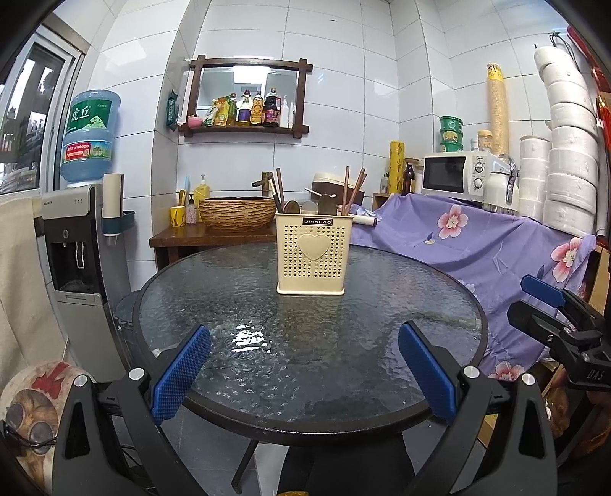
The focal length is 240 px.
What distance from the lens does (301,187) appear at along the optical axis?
142.3 cm

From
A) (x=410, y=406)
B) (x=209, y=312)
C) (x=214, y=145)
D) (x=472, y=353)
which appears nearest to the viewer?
(x=410, y=406)

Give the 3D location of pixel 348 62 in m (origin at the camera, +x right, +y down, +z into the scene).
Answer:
(0.309, -1.383, 1.216)

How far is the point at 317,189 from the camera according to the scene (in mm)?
1275

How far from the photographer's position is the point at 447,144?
1015 mm

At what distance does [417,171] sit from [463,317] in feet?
3.687

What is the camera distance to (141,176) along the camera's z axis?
812 millimetres

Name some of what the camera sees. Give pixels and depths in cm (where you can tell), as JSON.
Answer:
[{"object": "microwave", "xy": [455, 176], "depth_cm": 94.4}, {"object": "woven basket", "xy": [237, 212], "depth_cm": 95.3}, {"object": "cream perforated utensil holder", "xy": [312, 256], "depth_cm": 43.4}, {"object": "water dispenser", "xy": [80, 244]}, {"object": "purple flowered cloth", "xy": [477, 244], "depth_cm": 70.4}, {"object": "round glass table", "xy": [306, 343]}]

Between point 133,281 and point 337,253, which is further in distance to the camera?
point 133,281

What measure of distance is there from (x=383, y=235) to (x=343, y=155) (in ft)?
2.371

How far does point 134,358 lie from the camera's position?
2.496 feet

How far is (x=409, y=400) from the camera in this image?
0.201 metres

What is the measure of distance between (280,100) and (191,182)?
719 millimetres

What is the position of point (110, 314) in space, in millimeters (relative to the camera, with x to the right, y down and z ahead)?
(-799, 238, 693)

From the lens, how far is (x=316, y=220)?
0.412 m

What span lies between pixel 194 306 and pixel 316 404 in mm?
280

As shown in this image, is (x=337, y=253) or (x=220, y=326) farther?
(x=337, y=253)

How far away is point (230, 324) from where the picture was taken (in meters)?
0.342
